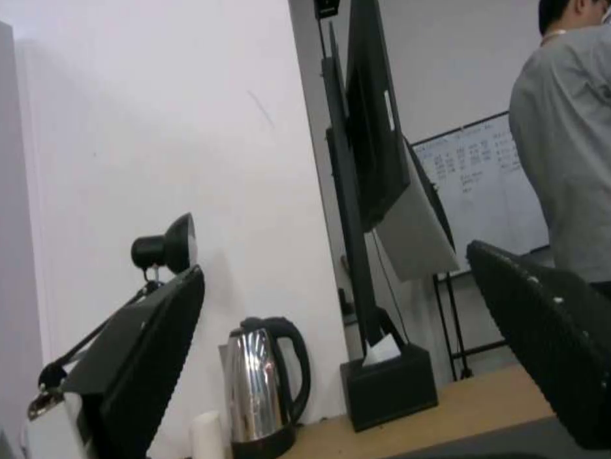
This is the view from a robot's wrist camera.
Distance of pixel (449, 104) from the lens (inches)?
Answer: 116.6
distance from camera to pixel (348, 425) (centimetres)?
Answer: 74.6
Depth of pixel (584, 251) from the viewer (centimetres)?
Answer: 106.6
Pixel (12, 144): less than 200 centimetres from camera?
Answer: Yes
